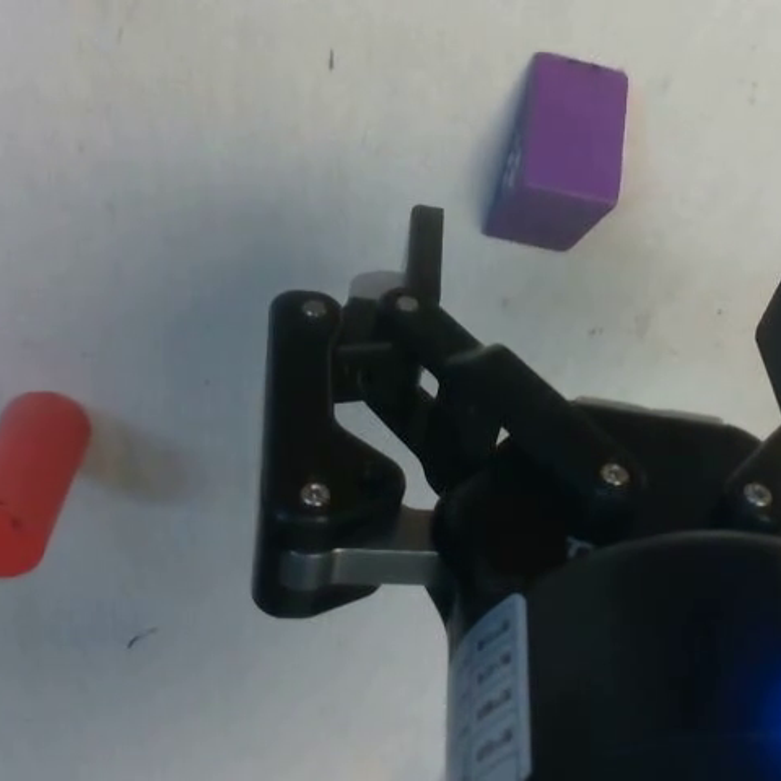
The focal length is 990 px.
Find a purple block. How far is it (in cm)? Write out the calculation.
Position in the image: (560, 179)
Opposite edges: (541, 247), (593, 65)
Apparent size = √((593 - 541)² + (247 - 65)²) = 189 px
Physical size ≈ 5.6 cm
Depth = focal length × physical size / apparent size = 990 × 5.6 / 189 = 29.3 cm
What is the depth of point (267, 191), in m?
0.300
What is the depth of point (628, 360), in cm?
34.6
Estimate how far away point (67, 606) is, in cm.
38.9
